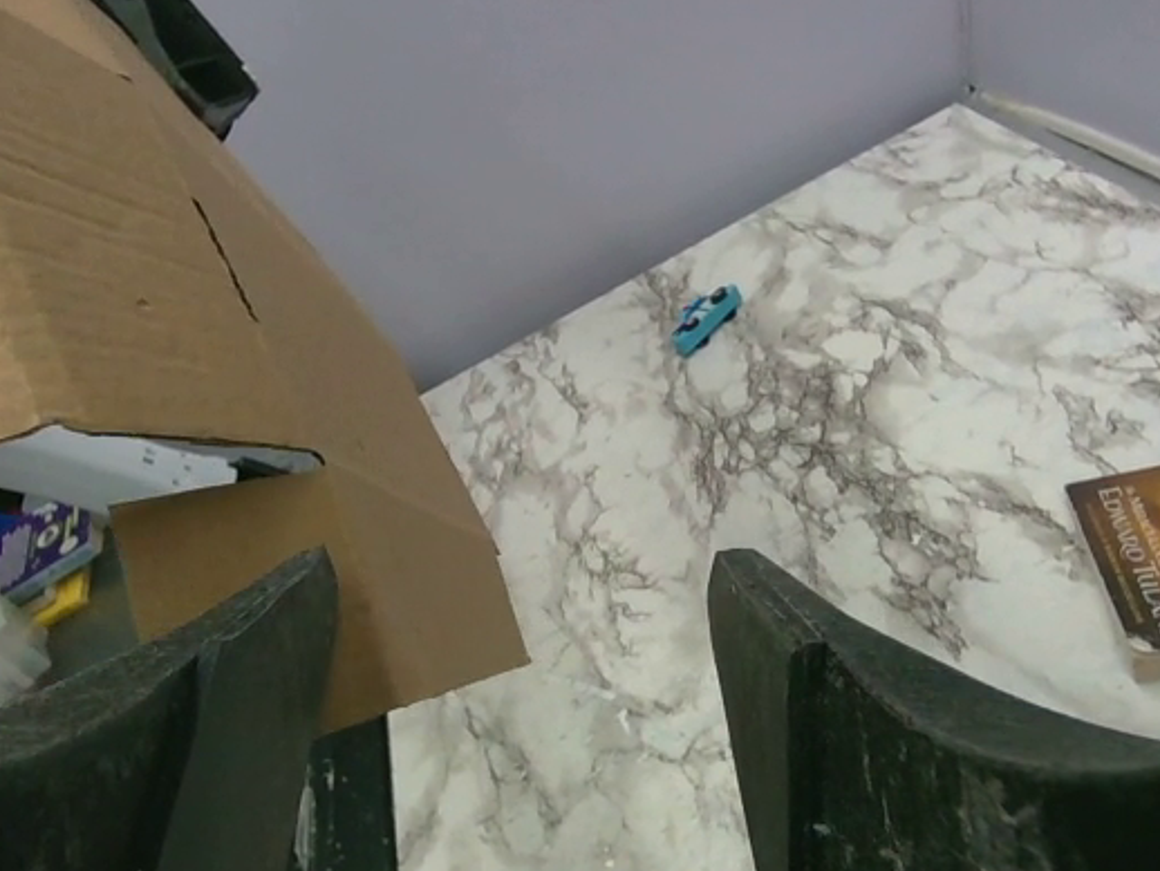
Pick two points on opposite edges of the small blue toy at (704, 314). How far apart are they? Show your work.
True size: about 8.0 cm
Opposite edges: (674, 345), (734, 285)
Size in pixels = sqrt((734 - 674)^2 + (345 - 285)^2) = 85 px
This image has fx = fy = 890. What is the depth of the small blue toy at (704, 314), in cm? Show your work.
Depth = focal length * true size / size in pixels = 890 * 8.0 / 85 = 83.8 cm
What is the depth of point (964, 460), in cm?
59.4
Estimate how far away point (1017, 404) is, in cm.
60.6
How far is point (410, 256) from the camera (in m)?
0.915
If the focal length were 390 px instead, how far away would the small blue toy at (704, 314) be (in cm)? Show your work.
Depth = focal length * true size / size in pixels = 390 * 8.0 / 85 = 36.7 cm
